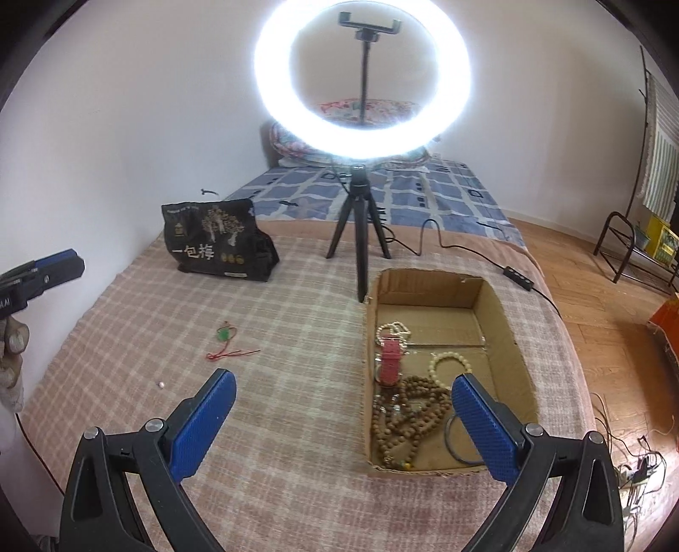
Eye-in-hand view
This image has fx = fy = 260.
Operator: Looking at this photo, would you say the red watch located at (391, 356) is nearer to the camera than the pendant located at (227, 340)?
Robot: Yes
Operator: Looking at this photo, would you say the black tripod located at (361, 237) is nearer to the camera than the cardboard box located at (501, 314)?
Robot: No
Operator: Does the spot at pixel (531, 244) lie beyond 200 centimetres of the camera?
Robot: No
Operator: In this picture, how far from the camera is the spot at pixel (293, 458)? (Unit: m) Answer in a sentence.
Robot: Measured from the camera, the spot at pixel (293, 458) is 0.228 metres away.
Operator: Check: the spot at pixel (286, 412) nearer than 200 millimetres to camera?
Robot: No
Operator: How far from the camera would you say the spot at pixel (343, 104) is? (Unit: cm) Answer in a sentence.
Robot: The camera sees the spot at pixel (343, 104) at a depth of 90.1 centimetres.
